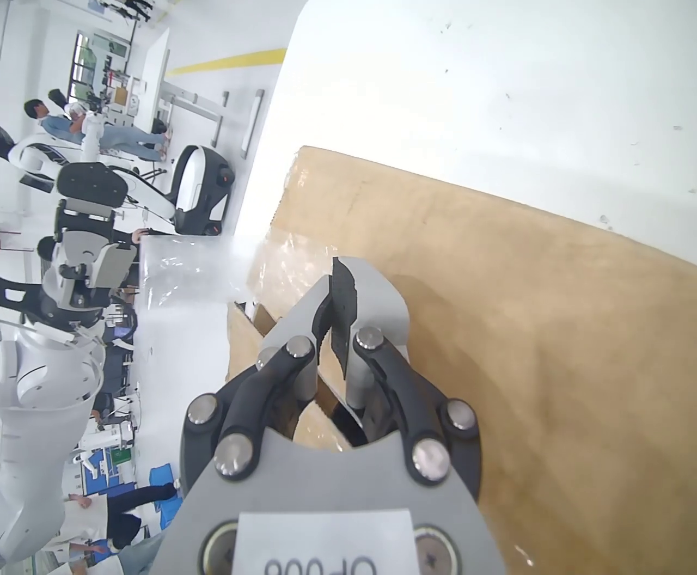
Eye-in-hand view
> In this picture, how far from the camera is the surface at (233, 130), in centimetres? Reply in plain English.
Approximately 196 centimeters.
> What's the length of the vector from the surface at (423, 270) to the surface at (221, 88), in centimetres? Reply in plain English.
Roughly 283 centimeters.
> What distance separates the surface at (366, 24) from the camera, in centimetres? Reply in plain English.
About 35 centimeters from the camera.
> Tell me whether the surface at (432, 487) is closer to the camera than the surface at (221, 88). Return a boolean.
True
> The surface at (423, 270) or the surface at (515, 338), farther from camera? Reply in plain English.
The surface at (423, 270), I'd say.
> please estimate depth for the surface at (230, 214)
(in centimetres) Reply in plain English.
It's about 192 centimeters away.
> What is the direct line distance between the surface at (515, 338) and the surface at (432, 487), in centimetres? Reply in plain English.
The distance is about 5 centimeters.
